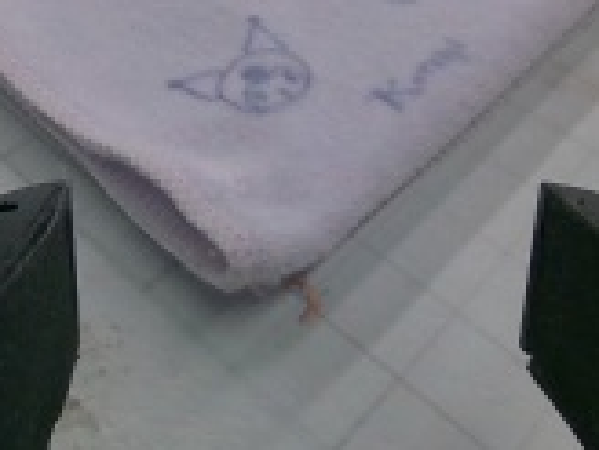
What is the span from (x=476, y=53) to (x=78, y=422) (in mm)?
126

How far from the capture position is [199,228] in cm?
15.4

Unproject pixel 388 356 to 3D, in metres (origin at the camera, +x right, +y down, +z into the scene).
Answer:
(0.017, 0.025, 0.155)

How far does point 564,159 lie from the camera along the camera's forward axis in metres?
0.19

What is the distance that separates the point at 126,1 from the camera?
194mm

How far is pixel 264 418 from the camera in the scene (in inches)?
5.70

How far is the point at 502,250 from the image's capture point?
17.3 cm

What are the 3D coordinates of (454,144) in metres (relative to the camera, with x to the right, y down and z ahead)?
(0.035, -0.019, 0.189)

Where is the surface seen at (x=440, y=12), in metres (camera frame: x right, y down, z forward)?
(0.035, -0.054, 0.203)

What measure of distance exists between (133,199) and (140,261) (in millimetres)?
13

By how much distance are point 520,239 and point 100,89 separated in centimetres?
9.9

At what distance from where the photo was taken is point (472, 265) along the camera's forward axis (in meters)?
0.17

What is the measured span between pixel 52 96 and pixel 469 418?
0.357 ft

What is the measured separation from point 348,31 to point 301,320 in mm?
78

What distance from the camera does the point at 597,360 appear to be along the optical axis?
9.1 cm

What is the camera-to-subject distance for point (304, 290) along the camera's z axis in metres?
0.16

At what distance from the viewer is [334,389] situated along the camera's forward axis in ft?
0.49
